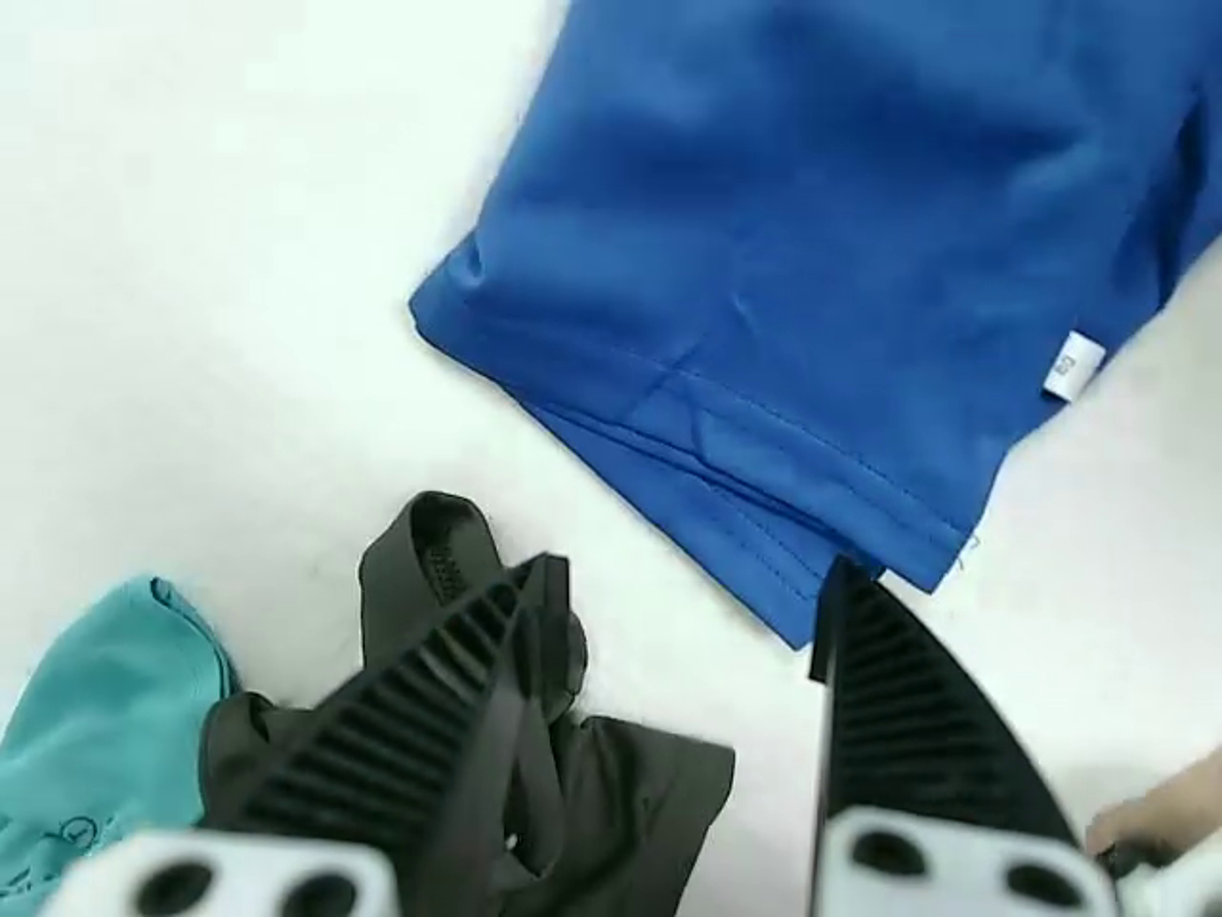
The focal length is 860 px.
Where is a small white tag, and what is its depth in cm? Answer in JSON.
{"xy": [1079, 362], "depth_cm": 21.0}
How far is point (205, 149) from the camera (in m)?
0.237
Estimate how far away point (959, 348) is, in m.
0.215
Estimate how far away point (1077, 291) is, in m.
0.205
